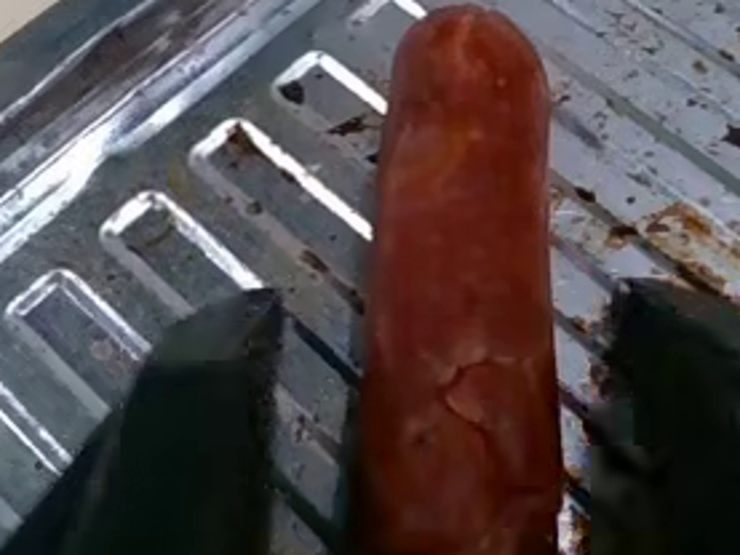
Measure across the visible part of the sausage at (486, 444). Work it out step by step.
True size: about 1.7 cm
Opposite edges: (354, 435), (559, 450)
Size in the image = sqrt((559 - 354)^2 + (450 - 435)^2) = 206 px
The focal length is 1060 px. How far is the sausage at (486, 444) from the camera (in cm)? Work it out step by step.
Distance = focal length * true size / size in the image = 1060 * 1.7 / 206 = 8.7 cm
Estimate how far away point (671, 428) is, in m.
0.086
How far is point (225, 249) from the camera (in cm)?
11.5
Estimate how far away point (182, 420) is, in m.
0.078
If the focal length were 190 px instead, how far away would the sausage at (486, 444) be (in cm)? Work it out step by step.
Distance = focal length * true size / size in the image = 190 * 1.7 / 206 = 1.6 cm
